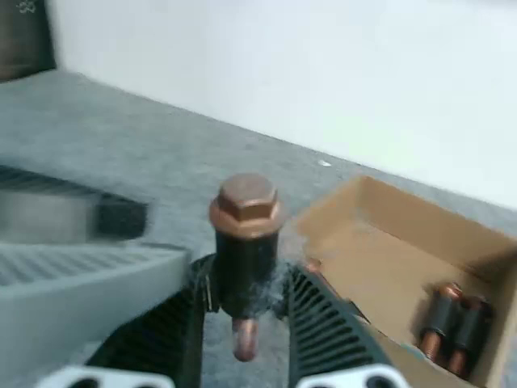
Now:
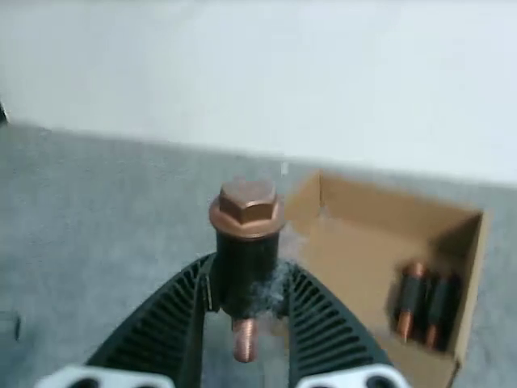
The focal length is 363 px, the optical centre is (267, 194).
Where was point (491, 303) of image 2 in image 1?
out of view
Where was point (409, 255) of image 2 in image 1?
[443, 275]
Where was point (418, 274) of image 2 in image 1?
[450, 296]
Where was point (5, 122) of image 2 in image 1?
[55, 67]
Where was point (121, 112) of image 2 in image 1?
[171, 79]
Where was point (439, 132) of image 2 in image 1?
[493, 155]
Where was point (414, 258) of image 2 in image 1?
[447, 279]
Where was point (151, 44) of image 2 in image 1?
[213, 15]
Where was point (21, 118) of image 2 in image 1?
[73, 67]
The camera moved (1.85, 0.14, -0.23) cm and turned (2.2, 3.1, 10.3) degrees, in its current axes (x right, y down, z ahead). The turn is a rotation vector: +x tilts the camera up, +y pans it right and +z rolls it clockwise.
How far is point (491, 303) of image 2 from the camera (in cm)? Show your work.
Match in image 1: out of view, so can't triangulate
Estimated depth ≈ 27.0 cm
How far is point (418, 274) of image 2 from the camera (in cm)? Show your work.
Match in image 1: (450, 296)
Lens distortion: small
Without the rotation = (450, 296) rotated by (-2.2, -3.1, -10.3) degrees = (444, 276)
Disparity in x = 444 - 418 = 26 px
Pixels from centre = 444 - 267 = 177 px
Depth = (focal length · move right - pixels from centre · move ahead) / disparity = (363 · 1.85 - 177 · (-0.23)) / 26 = (671.55 - (-40.71)) / 26 = 712.26 / 26 = 27.4 cm
